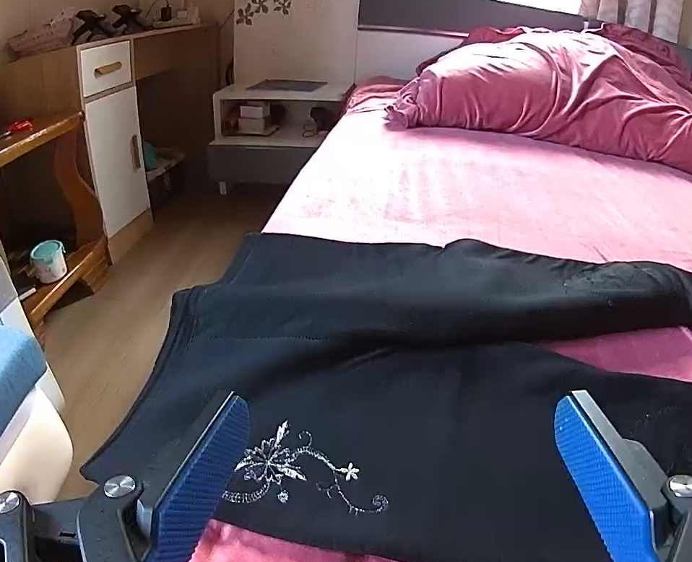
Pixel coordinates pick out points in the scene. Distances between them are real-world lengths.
distance point (554, 53) to point (83, 129) - 1.436 m
lens-to-point (83, 129) distance - 1.142 m
nearer of point (392, 15) and point (554, 53) - point (554, 53)
distance from camera to point (541, 154) - 0.967 m
